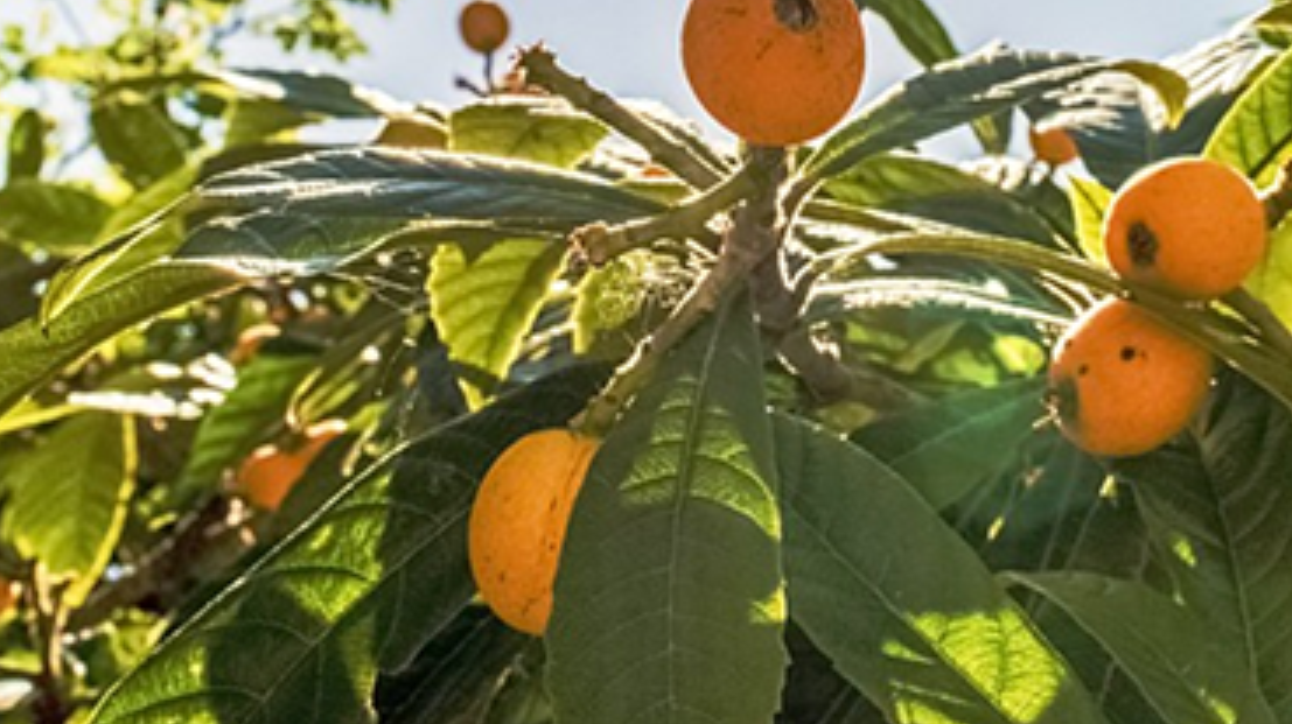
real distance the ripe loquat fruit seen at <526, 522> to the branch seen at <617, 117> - 10.2 centimetres
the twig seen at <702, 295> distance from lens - 49.1 centimetres
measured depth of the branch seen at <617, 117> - 52.3 centimetres
